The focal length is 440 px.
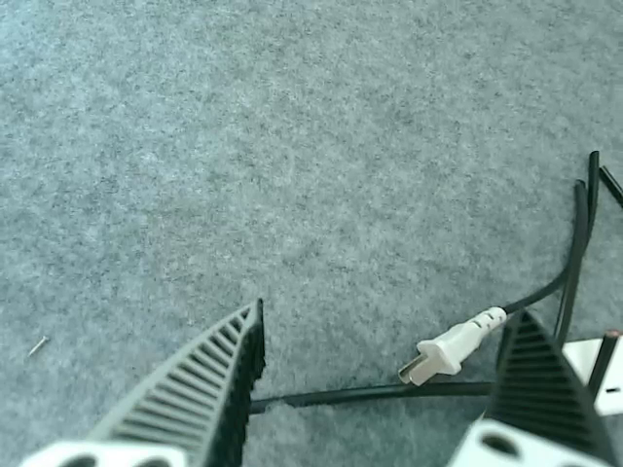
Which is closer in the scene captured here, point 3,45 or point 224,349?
point 224,349

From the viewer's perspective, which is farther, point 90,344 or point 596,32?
point 596,32

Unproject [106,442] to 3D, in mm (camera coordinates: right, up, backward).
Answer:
(-35, -35, -74)

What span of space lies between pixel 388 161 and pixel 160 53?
0.14m

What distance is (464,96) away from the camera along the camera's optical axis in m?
0.26

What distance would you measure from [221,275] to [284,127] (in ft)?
0.28

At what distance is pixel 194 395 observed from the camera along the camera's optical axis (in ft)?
0.29

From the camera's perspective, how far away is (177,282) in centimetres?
19.1

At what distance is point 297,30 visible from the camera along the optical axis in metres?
0.26

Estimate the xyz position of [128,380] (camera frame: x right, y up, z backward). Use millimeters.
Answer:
(-73, -58, -175)

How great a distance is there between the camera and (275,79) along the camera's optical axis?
24.2 cm

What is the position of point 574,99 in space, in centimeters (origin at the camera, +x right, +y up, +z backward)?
(16.3, 8.4, -27.3)

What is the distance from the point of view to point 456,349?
0.591ft

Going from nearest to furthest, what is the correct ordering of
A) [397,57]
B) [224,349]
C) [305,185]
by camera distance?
1. [224,349]
2. [305,185]
3. [397,57]

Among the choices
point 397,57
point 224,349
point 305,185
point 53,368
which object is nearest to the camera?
point 224,349

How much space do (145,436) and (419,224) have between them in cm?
17.0

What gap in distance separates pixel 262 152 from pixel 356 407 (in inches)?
5.03

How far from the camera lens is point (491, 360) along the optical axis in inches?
7.93

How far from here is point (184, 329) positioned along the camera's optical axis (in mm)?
185

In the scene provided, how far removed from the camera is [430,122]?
24.8 cm

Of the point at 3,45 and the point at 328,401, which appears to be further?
the point at 3,45

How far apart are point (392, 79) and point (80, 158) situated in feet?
0.56

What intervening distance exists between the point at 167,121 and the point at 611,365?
23.0 centimetres
